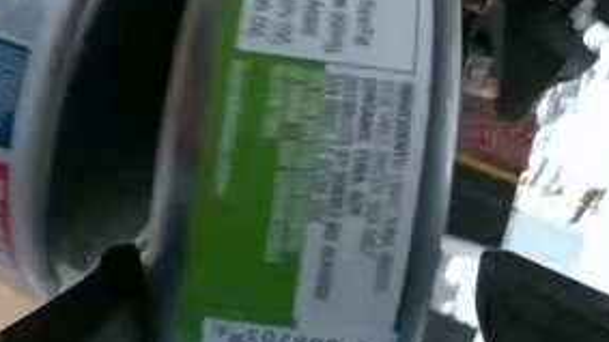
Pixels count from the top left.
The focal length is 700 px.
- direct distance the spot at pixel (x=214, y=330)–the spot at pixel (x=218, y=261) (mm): 10
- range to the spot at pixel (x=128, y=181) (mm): 106
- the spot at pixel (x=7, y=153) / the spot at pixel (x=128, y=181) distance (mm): 23
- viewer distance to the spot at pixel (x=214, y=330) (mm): 87
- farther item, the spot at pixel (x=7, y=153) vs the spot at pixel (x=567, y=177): spot at pixel (x=567, y=177)
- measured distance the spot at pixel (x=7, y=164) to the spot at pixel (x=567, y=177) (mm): 4102
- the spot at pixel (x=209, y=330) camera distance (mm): 87
